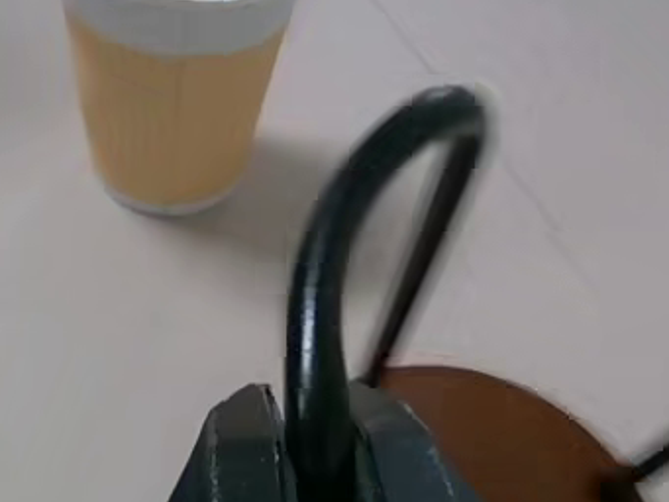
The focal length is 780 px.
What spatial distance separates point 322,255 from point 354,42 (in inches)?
11.37

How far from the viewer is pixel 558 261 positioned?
293mm

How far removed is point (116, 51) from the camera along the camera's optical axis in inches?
8.60

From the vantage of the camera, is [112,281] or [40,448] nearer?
[40,448]

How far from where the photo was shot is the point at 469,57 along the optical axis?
370mm

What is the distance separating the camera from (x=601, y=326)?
0.904 feet

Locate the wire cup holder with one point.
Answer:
(381,248)

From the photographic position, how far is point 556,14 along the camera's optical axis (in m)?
0.413

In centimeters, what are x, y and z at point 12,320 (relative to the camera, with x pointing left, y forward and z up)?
(9.7, 22.3, -2.1)

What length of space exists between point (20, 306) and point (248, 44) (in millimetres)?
104

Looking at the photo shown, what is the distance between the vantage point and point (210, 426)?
0.260ft

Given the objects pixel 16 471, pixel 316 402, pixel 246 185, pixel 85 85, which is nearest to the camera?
pixel 316 402

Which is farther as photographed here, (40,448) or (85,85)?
(85,85)

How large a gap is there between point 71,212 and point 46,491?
0.102 m

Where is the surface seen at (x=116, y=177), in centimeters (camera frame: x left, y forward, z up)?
(7.4, 25.8, 2.5)

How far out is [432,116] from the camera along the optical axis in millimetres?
95

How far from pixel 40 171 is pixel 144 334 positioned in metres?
0.079

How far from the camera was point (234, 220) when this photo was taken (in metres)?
0.271
